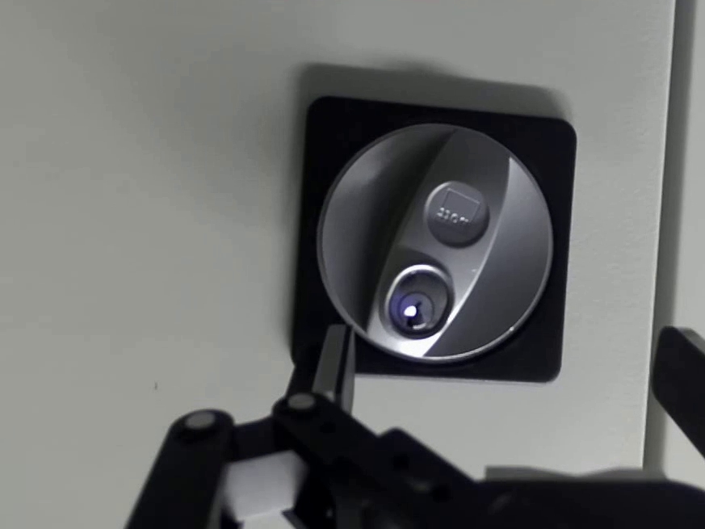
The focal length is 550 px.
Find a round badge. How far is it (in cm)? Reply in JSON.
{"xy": [457, 213], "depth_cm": 16.5}
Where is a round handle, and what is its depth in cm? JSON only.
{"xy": [435, 243], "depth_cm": 16.3}
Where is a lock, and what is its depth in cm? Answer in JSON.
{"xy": [419, 301], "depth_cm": 16.3}
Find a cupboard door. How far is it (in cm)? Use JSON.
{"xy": [85, 228], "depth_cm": 16.8}
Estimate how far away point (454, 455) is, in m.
0.180
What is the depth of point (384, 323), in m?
0.165
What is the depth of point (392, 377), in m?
0.178
